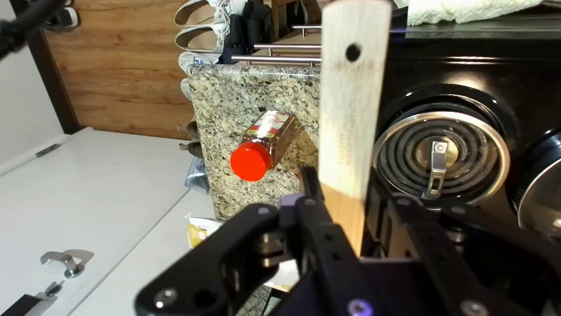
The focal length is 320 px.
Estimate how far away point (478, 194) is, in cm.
46.1
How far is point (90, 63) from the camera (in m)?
1.723
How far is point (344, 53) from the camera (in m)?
0.125
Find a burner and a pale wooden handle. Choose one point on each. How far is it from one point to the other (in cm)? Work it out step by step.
Burner: at (443, 158), depth ≈ 42.0 cm
Pale wooden handle: at (355, 31), depth ≈ 12.1 cm
Gap across the image ≈ 18.8 cm
Depth gap = 42.0 - 12.1 = 29.9 cm
Total distance = √(gap across the image² + depth gap²) = √(18.8² + 29.9²) = 35.3 cm
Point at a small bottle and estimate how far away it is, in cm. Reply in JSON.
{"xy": [268, 137], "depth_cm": 47.6}
